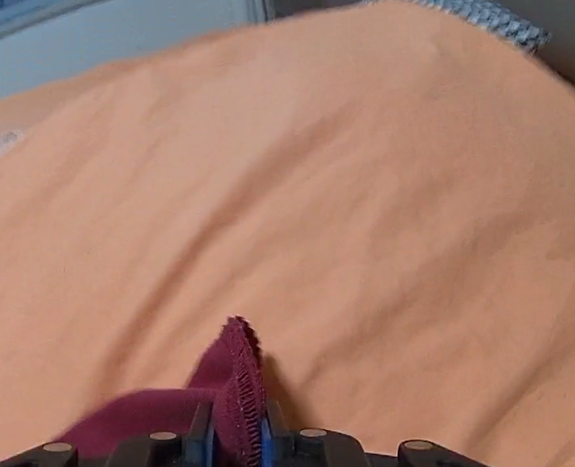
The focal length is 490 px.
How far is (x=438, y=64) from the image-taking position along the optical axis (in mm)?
319

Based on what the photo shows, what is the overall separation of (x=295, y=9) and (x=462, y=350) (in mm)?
1648

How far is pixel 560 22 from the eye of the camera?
2.497 ft

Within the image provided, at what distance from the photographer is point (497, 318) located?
0.19 meters

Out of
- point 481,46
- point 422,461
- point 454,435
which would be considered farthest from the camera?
point 481,46

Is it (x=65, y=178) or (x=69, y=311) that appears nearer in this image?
(x=69, y=311)

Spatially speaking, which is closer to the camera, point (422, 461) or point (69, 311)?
point (422, 461)

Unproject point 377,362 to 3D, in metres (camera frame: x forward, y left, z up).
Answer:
(0.186, -0.036, -0.050)

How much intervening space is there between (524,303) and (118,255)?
0.750 ft

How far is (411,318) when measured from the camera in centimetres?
19.7

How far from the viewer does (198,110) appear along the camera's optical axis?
1.254 feet

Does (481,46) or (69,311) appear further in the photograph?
(481,46)

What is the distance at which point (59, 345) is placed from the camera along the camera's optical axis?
257mm

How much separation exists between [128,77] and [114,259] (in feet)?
0.92

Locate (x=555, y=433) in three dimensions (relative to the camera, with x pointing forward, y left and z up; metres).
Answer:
(0.156, -0.106, -0.073)

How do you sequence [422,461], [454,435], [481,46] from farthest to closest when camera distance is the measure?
1. [481,46]
2. [454,435]
3. [422,461]

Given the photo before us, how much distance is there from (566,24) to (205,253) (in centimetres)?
86.6

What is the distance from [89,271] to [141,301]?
0.226 ft

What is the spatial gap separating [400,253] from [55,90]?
42.47 inches

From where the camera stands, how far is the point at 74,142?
1.405 ft

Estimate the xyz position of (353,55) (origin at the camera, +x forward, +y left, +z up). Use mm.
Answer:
(348, -52, 135)

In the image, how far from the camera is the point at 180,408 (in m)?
0.14

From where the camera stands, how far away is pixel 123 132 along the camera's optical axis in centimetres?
40.6
